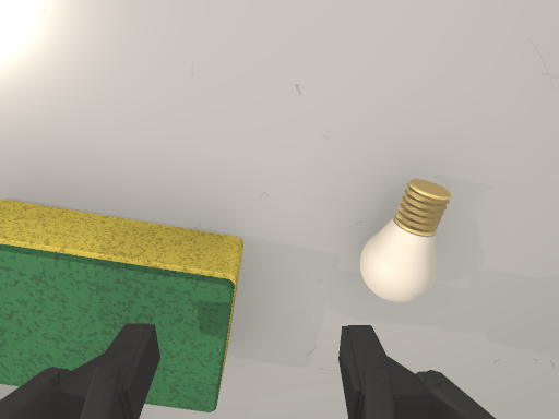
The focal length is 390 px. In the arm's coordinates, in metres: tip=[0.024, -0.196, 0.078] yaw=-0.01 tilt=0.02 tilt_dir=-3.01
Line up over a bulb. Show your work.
Bulb: pixel (406, 246)
Spot straight below the gripper: (260, 254)
Error right in the picture ≈ 0.059 m
Error up in the picture ≈ 0.022 m
Picture right, in the arm's axes = (cos(yaw), sin(yaw)) = (cos(-0.01), sin(-0.01)) = (1.000, -0.010)
Picture up, in the arm's axes = (-sin(yaw), cos(yaw)) = (0.010, 1.000)
Move = error right × picture right + error up × picture up = 0.059 × (1.000, -0.010) + 0.022 × (0.010, 1.000) = (0.059, 0.021) m
Goal = tip + move = (0.024, -0.196) + (0.059, 0.021) = (0.083, -0.175) m
Length of the move = √(0.059² + 0.021²) = 0.063 m
Lined up before moving (within 0.02 m)? 0.063 ≥ 0.02, so no
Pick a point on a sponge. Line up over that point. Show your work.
Sponge: pixel (113, 285)
Spot straight below the gripper: (260, 254)
Error right in the picture ≈ -0.052 m
Error up in the picture ≈ 0.009 m (as if seen from straight overhead; perspective puts the point's pixel below the landing spot)
Picture right, in the arm's axes = (cos(yaw), sin(yaw)) = (cos(-0.01), sin(-0.01)) = (1.000, -0.010)
Picture up, in the arm's axes = (-sin(yaw), cos(yaw)) = (0.010, 1.000)
Move = error right × picture right + error up × picture up = -0.052 × (1.000, -0.010) + 0.009 × (0.010, 1.000) = (-0.052, 0.010) m
Goal = tip + move = (0.024, -0.196) + (-0.052, 0.010) = (-0.028, -0.186) m
Length of the move = √((-0.052)² + 0.010²) = 0.053 m
Lined up before moving (within 0.02 m)? 0.053 ≥ 0.02, so no
